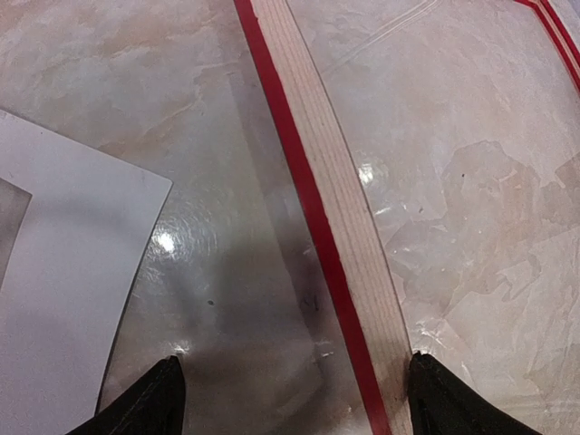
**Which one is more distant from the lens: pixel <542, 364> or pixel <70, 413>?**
pixel <542, 364>

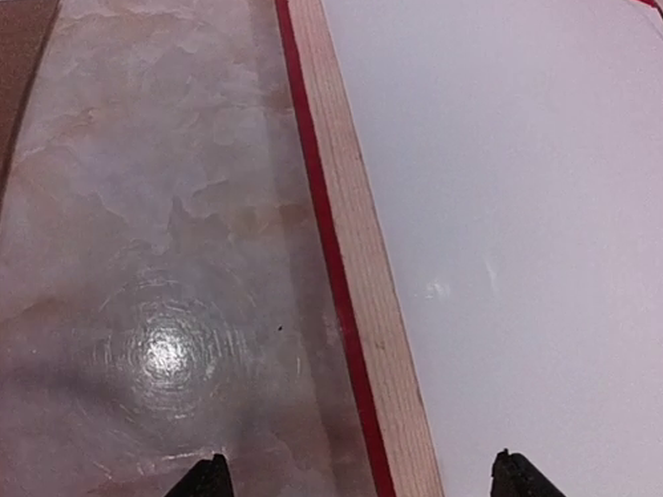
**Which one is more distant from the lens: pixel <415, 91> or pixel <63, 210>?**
pixel <415, 91>

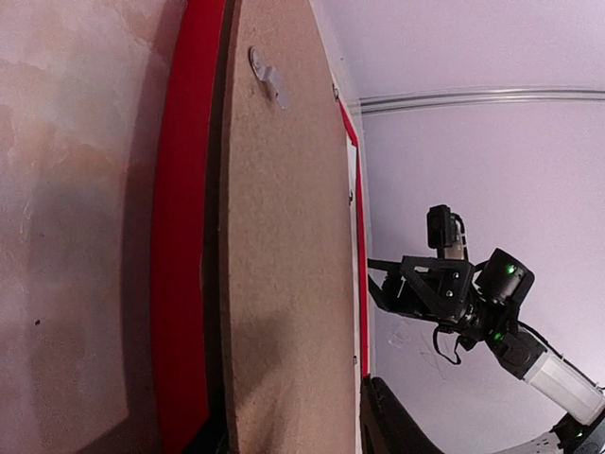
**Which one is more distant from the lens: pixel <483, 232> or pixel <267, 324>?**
pixel <483, 232>

